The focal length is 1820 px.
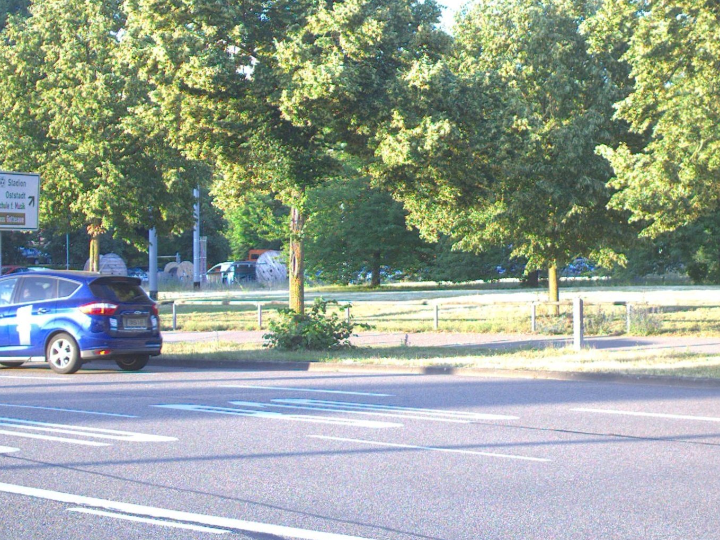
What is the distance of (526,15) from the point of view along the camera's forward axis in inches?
1523

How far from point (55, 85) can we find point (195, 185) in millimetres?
4222

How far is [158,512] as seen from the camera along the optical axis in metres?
11.4

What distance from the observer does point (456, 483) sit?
13.1 metres

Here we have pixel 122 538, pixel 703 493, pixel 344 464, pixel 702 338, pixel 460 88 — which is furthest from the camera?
pixel 702 338

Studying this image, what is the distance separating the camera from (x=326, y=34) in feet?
104

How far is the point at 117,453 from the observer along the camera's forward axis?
15260 millimetres

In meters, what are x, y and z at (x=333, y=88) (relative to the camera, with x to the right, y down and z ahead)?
(-0.44, -3.04, 30.52)

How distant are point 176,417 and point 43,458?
435cm

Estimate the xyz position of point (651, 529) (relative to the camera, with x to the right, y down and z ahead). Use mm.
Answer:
(1753, 1548, 10882)

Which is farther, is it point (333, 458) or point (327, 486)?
point (333, 458)

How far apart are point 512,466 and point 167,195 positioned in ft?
101

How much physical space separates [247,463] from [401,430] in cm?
355

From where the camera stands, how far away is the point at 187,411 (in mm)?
20062

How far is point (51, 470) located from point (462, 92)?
18.7 m

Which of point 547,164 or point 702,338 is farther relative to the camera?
point 547,164

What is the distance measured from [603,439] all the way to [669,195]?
11026 millimetres

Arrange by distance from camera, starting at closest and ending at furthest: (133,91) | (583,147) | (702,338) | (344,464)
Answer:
(344,464)
(702,338)
(583,147)
(133,91)

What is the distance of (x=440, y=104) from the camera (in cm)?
3120

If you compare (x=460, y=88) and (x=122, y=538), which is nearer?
(x=122, y=538)

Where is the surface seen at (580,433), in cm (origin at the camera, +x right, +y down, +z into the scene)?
(214, 158, 1758)

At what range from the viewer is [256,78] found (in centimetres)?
3149

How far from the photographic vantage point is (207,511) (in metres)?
11.6
